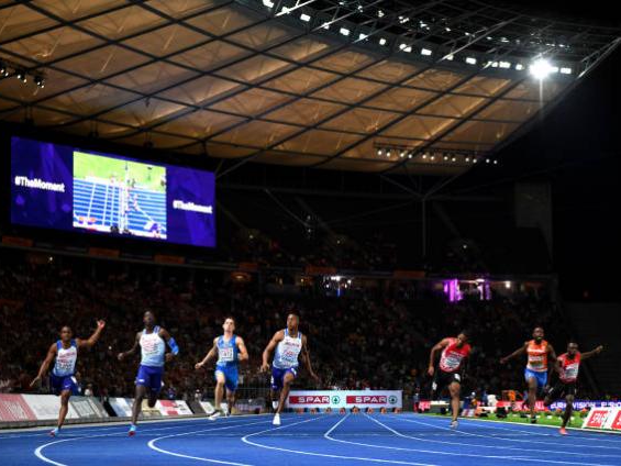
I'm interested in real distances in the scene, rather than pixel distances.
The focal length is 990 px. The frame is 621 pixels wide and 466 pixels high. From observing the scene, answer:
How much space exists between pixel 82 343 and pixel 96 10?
70.1 feet

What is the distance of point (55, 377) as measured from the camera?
19.8 m

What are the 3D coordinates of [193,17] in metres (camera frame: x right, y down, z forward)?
(-4.65, -8.62, 39.45)

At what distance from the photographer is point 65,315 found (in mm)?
44575

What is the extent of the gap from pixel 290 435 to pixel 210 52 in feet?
90.0

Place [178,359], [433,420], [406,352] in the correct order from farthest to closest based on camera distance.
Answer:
1. [406,352]
2. [178,359]
3. [433,420]

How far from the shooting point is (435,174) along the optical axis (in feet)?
218

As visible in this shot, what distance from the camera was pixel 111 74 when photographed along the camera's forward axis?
145ft

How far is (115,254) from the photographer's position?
51379mm

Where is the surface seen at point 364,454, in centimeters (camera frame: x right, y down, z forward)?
(71, 292, 1303)

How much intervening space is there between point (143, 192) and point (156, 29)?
1174 centimetres

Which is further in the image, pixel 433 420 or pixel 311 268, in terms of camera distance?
pixel 311 268

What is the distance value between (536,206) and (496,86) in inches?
699

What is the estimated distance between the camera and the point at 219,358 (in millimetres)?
20816

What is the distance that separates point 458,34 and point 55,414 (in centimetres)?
2619

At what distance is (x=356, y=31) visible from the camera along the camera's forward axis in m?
43.3

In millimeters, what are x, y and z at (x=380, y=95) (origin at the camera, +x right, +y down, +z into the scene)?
(3641, -7139, 51093)

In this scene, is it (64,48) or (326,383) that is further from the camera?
(326,383)

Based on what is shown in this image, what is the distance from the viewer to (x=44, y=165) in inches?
1806

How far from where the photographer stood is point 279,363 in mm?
19725

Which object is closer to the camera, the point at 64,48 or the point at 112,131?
the point at 64,48

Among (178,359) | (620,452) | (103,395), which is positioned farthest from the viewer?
(178,359)

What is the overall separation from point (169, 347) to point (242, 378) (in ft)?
95.8
